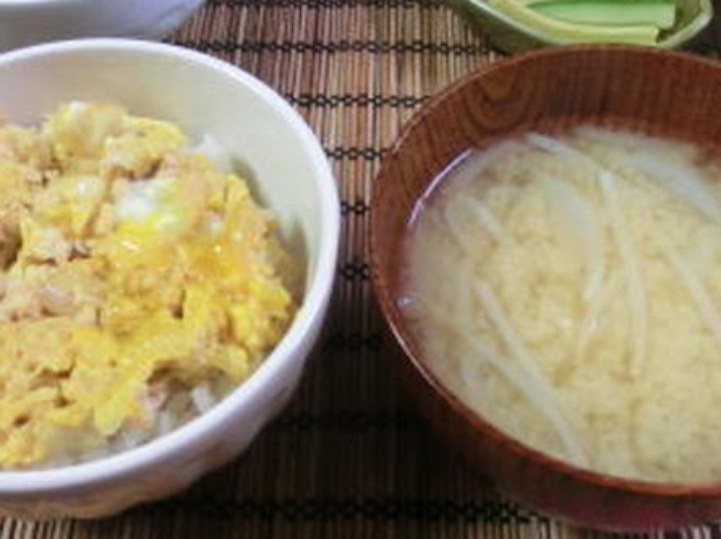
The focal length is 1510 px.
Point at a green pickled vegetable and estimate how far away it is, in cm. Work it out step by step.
Pixel: (572, 26)
Endpoints: (491, 5), (655, 42)
Apparent span = √((655 - 491)² + (42 - 5)²) = 168 px
True span ≈ 4.9 cm
Depth = focal length · true span / apparent span = 1510 · 4.9 / 168 = 44.0 cm
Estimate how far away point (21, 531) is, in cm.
35.9
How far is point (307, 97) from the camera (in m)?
0.445
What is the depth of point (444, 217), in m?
0.379
